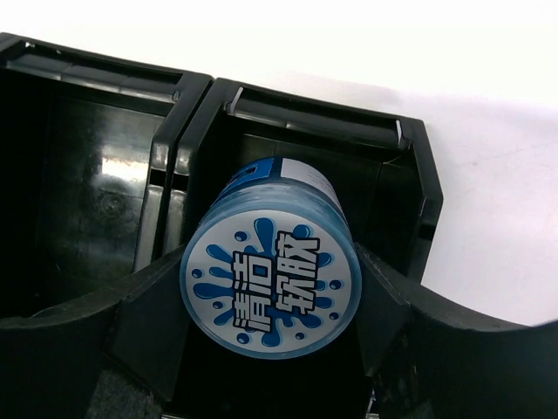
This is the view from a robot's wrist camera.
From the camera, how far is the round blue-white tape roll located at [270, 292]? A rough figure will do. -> 116 mm
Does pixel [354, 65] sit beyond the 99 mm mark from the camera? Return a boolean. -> True
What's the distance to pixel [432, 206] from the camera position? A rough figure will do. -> 152 mm
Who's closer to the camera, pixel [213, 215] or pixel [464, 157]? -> Pixel [213, 215]
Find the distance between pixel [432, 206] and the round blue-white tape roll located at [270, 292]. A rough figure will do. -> 84 mm
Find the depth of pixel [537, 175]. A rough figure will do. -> 229 mm
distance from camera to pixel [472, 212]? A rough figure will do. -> 232 mm
